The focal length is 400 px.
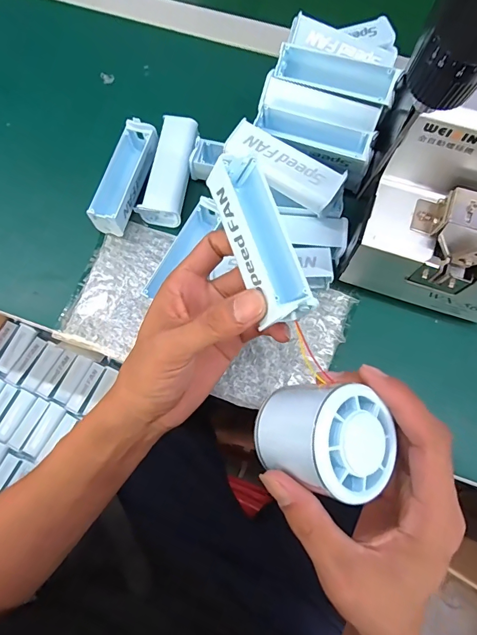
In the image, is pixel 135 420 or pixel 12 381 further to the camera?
pixel 12 381

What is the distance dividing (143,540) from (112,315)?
249mm

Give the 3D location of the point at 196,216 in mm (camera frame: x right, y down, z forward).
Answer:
(-36, -86, 338)

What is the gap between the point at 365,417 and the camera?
0.202 metres

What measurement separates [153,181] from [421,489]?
0.313 metres

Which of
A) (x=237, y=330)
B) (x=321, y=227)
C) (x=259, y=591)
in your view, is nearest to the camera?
(x=237, y=330)

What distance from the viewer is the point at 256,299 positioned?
0.221 metres

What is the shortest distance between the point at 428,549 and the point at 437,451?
1.91 inches

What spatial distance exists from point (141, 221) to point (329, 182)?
0.172 m

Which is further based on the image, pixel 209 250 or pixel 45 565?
pixel 45 565

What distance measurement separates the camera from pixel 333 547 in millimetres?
201

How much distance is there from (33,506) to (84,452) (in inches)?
2.52

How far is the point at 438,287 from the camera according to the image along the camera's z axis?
0.954 ft

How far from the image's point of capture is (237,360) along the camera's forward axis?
0.328 m

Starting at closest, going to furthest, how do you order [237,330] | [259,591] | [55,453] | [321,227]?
1. [237,330]
2. [55,453]
3. [321,227]
4. [259,591]

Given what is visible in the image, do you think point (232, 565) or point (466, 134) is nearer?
point (466, 134)

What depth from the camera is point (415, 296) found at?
0.330 m

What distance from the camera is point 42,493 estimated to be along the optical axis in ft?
0.979

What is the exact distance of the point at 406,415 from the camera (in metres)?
0.200

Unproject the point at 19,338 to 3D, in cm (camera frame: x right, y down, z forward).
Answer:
(-44.0, 4.3, 79.4)

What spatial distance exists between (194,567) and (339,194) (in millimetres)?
394

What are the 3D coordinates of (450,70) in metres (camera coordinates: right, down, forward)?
(0.092, -0.107, 0.171)

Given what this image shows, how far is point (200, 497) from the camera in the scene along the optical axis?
439 millimetres
